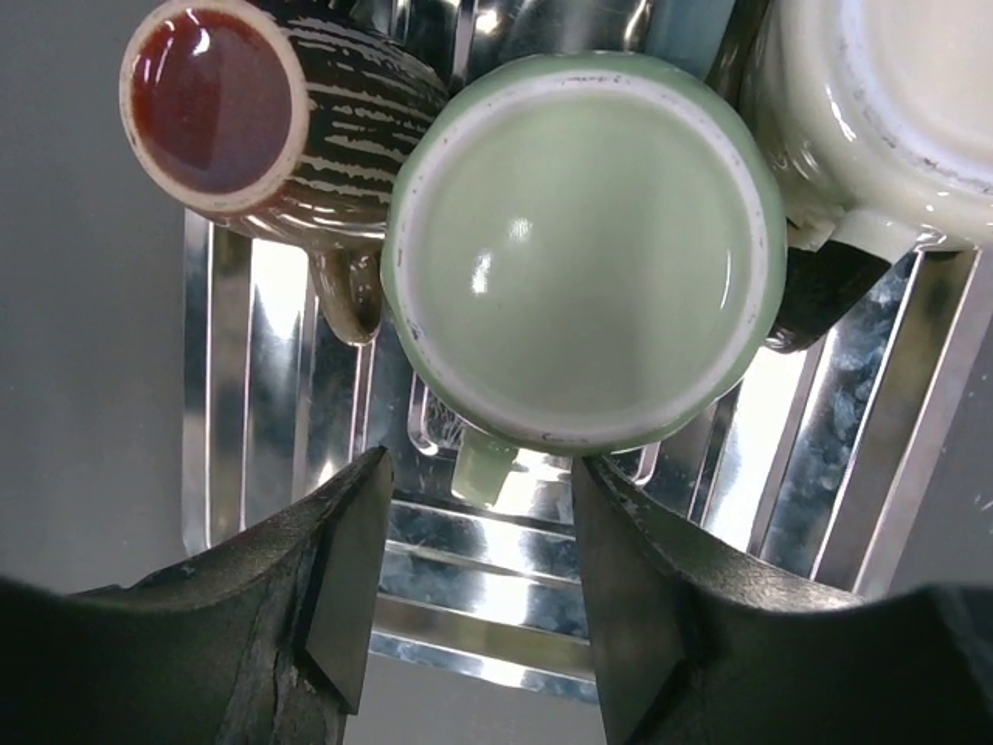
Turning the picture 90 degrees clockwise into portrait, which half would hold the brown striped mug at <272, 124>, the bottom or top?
top
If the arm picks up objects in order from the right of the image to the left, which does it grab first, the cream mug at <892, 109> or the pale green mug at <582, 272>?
the cream mug
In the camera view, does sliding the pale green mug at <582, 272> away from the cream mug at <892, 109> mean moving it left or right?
left
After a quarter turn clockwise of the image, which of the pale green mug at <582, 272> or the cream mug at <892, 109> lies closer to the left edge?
the pale green mug
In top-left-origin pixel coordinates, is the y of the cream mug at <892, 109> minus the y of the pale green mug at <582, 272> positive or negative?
negative
